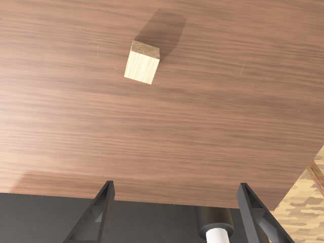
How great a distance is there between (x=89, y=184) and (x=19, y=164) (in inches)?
5.38

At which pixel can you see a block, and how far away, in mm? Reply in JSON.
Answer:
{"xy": [142, 62], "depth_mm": 306}

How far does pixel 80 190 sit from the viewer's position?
52.6cm

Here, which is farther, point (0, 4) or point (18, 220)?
point (18, 220)

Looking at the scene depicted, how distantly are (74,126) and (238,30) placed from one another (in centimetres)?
29.4

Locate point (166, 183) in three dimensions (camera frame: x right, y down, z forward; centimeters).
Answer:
(1.0, 13.0, 51.5)

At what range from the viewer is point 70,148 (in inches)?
17.58

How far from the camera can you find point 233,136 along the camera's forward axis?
1.428 ft

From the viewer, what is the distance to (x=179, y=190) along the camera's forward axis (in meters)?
0.53

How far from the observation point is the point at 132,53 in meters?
0.30

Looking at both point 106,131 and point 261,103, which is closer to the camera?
point 261,103

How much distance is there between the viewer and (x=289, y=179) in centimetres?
51.3

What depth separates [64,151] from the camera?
1.482 ft

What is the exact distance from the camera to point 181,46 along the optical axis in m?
0.33

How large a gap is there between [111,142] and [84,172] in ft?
0.33

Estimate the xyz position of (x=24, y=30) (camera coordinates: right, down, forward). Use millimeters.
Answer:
(-176, -117, 315)

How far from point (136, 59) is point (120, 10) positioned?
0.204 feet

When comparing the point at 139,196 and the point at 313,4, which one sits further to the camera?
the point at 139,196
